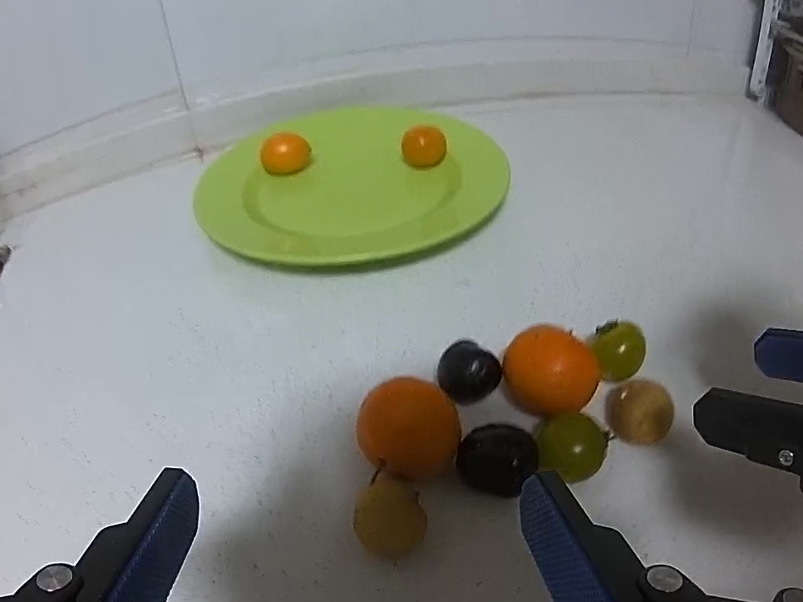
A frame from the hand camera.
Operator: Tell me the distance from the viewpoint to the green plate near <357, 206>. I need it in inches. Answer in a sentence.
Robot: In camera coordinates, the green plate near <357, 206> has a depth of 12.9 inches.
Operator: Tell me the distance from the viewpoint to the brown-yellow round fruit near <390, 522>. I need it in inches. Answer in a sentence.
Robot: In camera coordinates, the brown-yellow round fruit near <390, 522> has a depth of 6.4 inches.
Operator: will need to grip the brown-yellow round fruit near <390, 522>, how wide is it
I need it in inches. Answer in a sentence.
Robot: In reality, the brown-yellow round fruit near <390, 522> is 1.0 inches wide.
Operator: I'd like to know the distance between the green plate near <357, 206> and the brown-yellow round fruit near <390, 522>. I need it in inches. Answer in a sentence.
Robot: The actual distance between the green plate near <357, 206> and the brown-yellow round fruit near <390, 522> is close to 8.7 inches.
